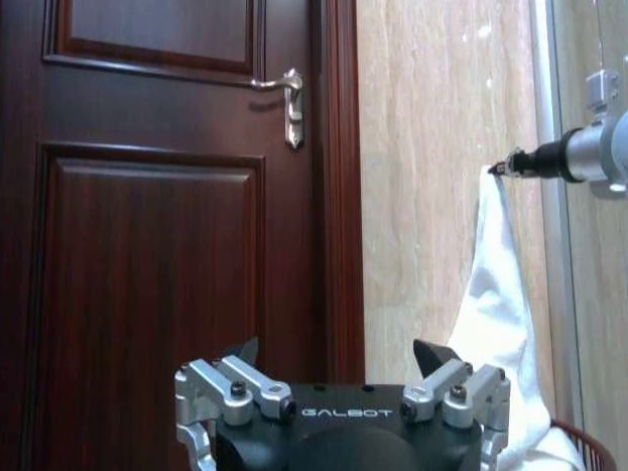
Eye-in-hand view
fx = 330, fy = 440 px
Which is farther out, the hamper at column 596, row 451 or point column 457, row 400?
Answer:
hamper at column 596, row 451
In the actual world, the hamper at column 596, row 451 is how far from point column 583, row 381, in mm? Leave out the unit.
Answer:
205
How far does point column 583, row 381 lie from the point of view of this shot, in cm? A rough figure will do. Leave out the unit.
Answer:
75
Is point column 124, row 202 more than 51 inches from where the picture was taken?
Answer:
No.
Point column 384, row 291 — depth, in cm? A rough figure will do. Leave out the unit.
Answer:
67
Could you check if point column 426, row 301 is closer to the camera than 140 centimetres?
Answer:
Yes.
